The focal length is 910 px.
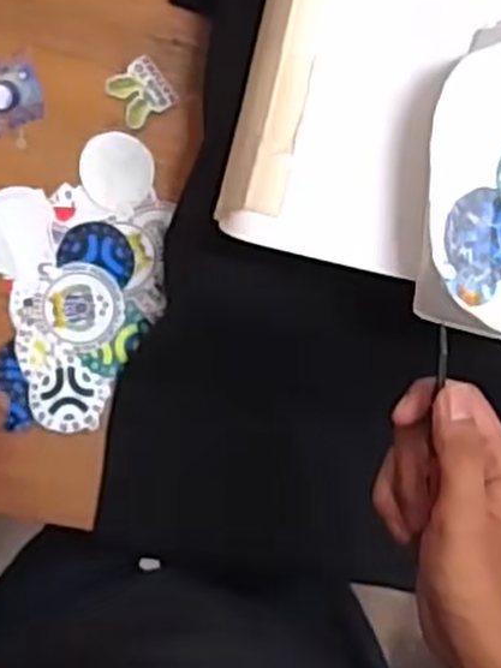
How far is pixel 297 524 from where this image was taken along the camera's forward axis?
713mm

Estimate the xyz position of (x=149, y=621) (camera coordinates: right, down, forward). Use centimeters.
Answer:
(-6.0, 16.9, 52.8)

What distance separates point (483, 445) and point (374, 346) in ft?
0.812

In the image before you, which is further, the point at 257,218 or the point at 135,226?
the point at 135,226

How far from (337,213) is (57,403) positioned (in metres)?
0.269

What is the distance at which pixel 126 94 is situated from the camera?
0.682m

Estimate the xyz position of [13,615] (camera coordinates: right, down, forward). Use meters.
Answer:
(-0.161, 0.191, 0.604)

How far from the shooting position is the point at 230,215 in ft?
1.842

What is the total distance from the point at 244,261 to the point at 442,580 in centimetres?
31.7

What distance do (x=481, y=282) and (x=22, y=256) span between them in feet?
1.090

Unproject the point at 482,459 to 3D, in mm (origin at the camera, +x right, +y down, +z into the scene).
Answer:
(109, 60, 433)

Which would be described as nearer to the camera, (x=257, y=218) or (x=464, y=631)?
(x=464, y=631)

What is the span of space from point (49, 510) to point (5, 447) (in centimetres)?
6.0

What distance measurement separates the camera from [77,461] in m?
0.691

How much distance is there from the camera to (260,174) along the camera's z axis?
0.548 meters

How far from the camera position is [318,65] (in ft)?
1.789

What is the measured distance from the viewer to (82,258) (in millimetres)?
679

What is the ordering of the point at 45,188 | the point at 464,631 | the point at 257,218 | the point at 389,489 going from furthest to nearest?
the point at 45,188 → the point at 257,218 → the point at 389,489 → the point at 464,631

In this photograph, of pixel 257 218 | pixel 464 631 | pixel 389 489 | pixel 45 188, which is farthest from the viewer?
pixel 45 188

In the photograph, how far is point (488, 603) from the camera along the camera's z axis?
425mm

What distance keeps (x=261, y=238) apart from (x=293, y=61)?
0.345 feet

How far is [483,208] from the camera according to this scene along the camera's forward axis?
1.835 feet
